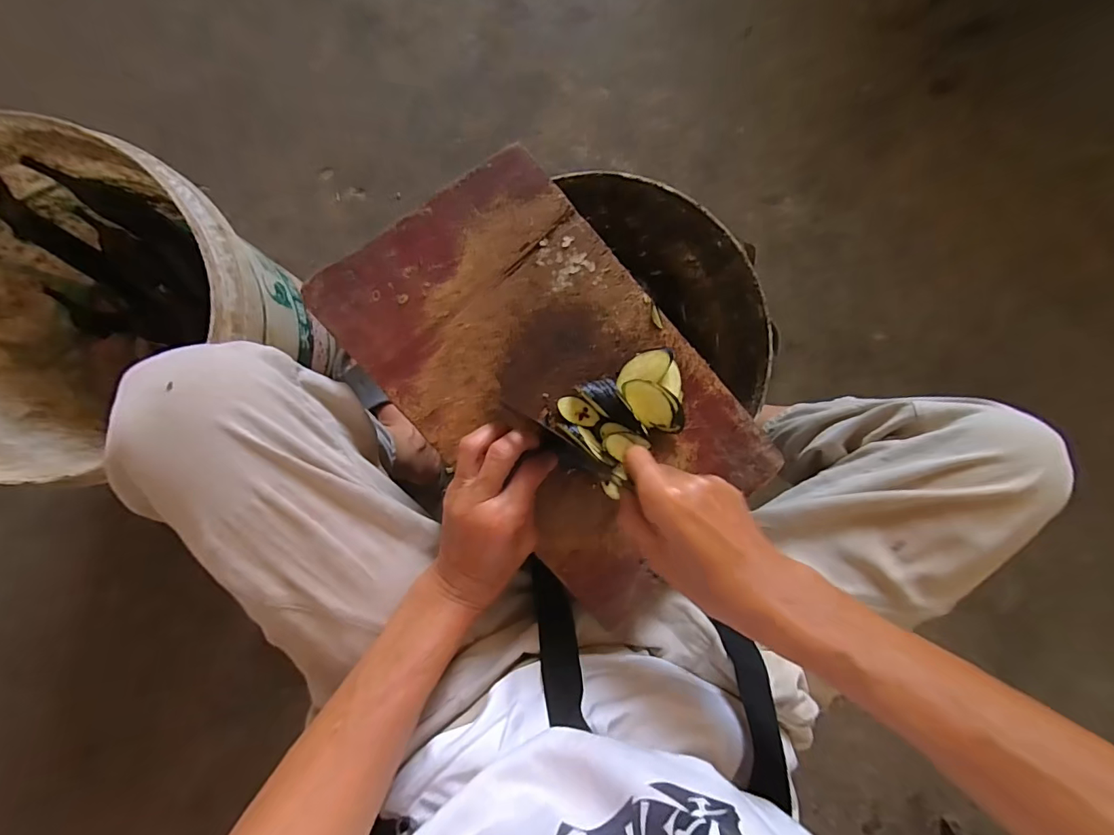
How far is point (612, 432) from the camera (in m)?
0.374
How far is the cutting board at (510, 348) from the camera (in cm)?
39.0
